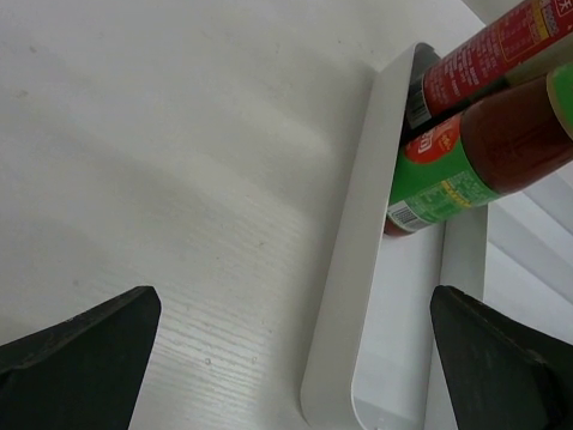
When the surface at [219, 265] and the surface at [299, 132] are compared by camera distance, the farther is the surface at [299, 132].
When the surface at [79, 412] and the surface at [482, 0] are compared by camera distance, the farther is the surface at [482, 0].
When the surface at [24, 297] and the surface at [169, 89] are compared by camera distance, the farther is the surface at [169, 89].
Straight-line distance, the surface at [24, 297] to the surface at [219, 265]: 8.6 cm.
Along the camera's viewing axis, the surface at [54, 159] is 21.0 cm out.
